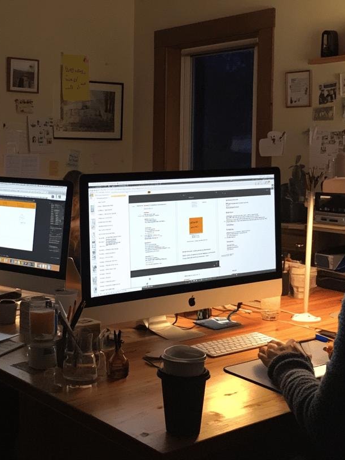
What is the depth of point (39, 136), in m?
4.818
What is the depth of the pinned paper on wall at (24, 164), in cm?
476.6
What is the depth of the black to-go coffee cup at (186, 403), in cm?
142.8
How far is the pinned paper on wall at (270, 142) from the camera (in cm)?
416.8
